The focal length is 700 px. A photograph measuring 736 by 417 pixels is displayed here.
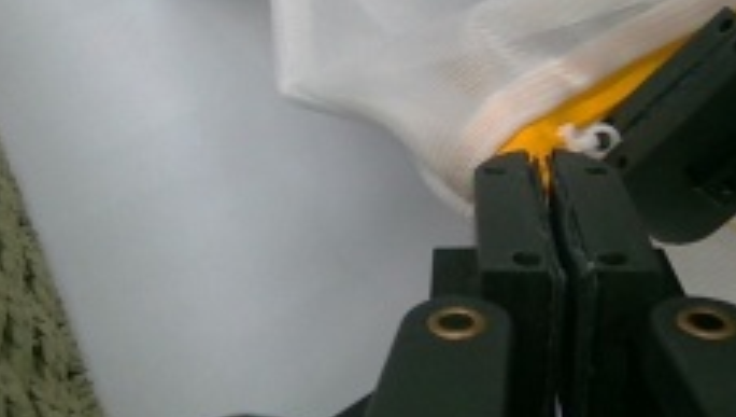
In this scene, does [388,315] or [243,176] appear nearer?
[388,315]

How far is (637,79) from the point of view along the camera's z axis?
0.121 meters

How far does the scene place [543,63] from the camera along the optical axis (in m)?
0.129

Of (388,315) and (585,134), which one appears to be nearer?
(585,134)

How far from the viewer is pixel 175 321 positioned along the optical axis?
17.9cm

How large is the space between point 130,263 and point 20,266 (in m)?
0.027

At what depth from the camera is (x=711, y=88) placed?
0.296 feet

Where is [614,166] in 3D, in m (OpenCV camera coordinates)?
(0.037, -0.006, 0.102)

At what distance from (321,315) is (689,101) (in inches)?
4.10

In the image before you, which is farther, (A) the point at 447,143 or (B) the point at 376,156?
(B) the point at 376,156

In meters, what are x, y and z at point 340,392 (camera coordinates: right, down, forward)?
(-0.005, 0.040, 0.158)

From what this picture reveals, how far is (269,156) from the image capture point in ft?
0.682

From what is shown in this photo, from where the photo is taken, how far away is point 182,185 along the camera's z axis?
20.8 cm

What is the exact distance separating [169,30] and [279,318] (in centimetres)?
13.3

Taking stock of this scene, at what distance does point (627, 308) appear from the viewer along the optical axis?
7.4 cm

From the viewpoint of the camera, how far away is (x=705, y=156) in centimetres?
9.6

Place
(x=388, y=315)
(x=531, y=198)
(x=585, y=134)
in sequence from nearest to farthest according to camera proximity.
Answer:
(x=531, y=198)
(x=585, y=134)
(x=388, y=315)

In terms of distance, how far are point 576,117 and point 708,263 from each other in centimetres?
6.3

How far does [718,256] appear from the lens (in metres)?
0.158

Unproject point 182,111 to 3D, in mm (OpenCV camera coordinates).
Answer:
(-57, -31, 229)

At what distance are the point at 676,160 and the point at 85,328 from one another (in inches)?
5.74

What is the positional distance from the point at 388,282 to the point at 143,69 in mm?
127

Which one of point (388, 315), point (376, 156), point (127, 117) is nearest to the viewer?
point (388, 315)
